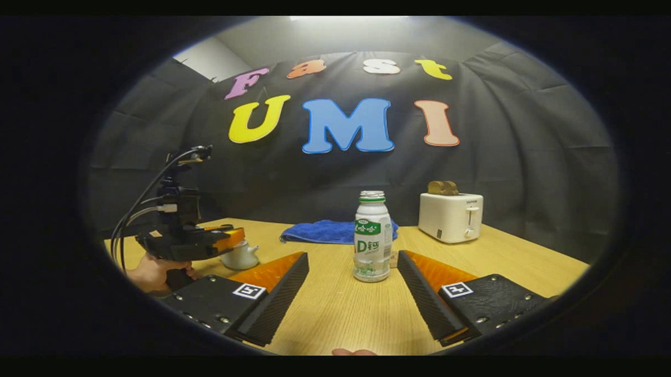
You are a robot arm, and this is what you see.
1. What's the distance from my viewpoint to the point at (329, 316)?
about 155 millimeters
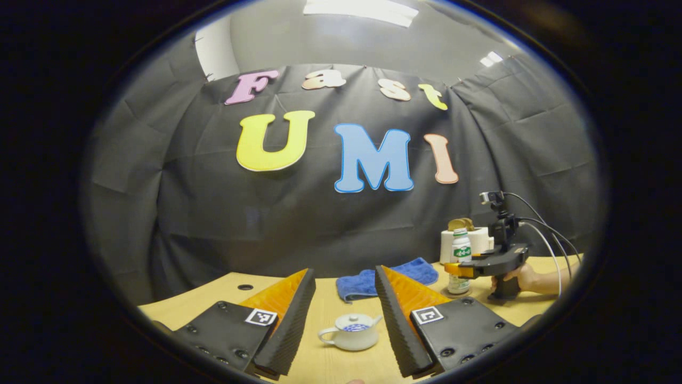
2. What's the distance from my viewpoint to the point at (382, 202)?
about 664 millimeters
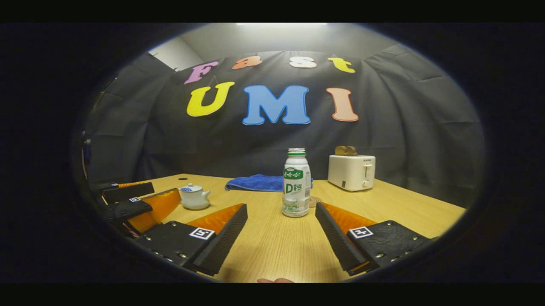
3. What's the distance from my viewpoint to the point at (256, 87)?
about 612 millimeters
